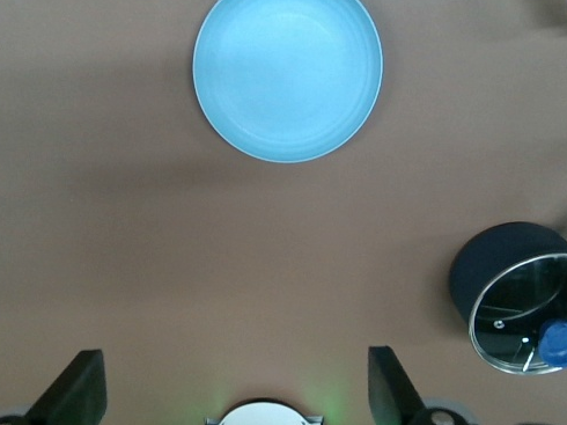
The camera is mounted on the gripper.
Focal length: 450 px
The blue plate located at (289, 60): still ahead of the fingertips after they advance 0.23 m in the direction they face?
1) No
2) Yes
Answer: 2
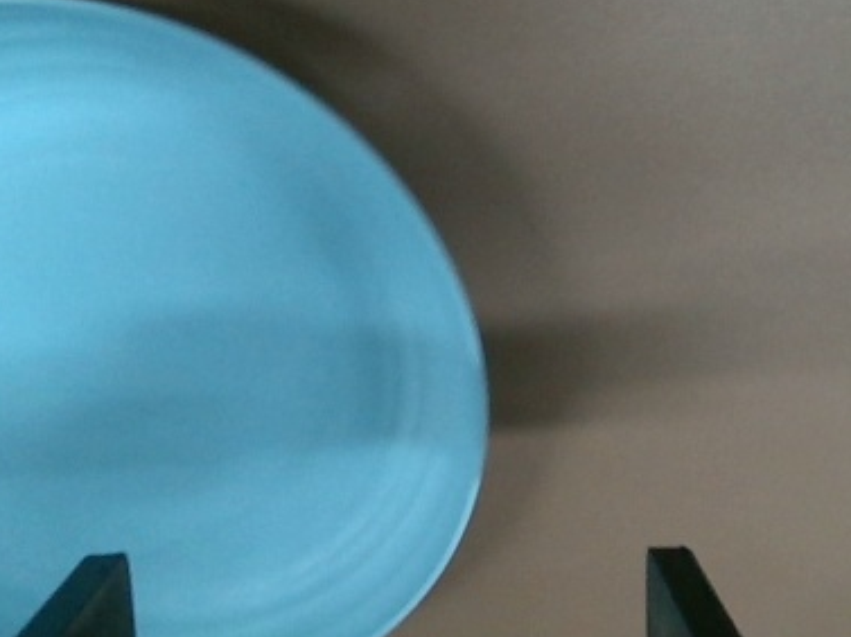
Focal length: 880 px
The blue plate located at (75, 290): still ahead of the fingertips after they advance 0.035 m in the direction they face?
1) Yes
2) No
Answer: 1
